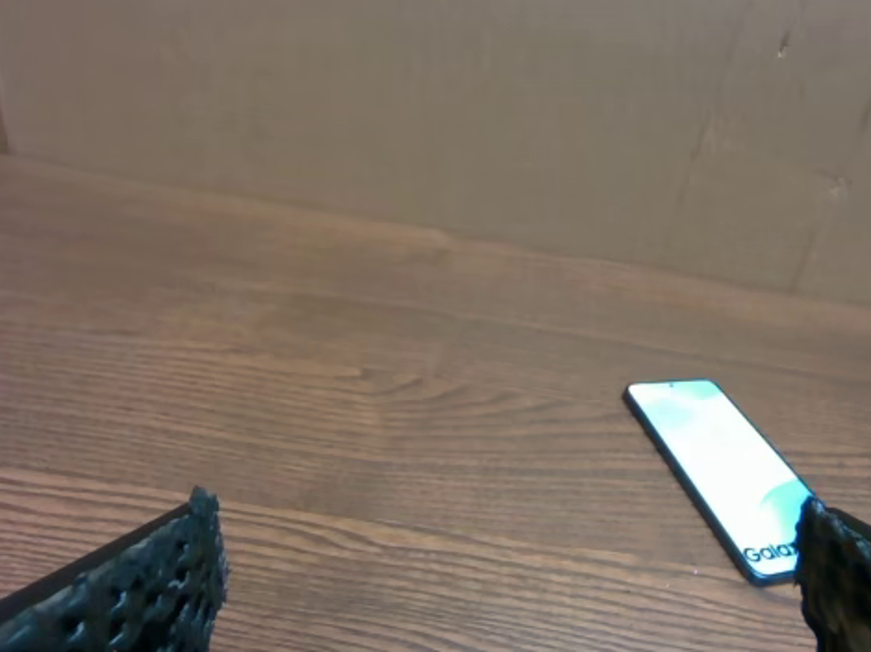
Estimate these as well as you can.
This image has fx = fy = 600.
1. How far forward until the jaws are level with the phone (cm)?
20.3
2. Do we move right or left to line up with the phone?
right
